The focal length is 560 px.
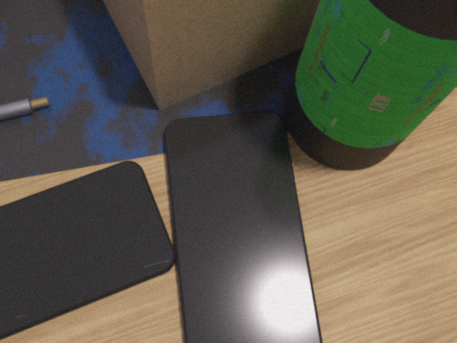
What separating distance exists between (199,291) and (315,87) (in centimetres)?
12.6

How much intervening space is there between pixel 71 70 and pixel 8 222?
0.103m

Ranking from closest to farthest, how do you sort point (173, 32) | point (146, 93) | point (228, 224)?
point (173, 32) → point (228, 224) → point (146, 93)

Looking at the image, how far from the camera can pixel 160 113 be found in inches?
13.65

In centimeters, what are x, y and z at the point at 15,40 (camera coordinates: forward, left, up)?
(35.7, 13.6, 8.3)

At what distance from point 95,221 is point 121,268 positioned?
0.031 meters

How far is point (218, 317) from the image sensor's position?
30.3 cm

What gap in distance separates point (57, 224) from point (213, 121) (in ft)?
0.355

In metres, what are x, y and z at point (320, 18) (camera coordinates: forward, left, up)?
(0.249, -0.041, 0.068)

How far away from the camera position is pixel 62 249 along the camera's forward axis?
0.310 meters

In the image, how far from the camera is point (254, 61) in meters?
0.349

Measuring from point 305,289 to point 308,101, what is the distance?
0.103 m

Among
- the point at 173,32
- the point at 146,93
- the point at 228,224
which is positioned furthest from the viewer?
the point at 146,93

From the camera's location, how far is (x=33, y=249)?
31.0 centimetres

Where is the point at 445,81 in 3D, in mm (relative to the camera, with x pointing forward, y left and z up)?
(233, -90, 37)

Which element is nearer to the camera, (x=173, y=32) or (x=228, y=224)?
(x=173, y=32)

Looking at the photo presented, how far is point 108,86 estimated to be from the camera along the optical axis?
35.0cm

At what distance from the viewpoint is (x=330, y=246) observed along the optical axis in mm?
327

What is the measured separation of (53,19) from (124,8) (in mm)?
88

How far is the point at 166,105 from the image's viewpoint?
1.133 feet

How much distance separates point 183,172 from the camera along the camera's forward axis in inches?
12.89
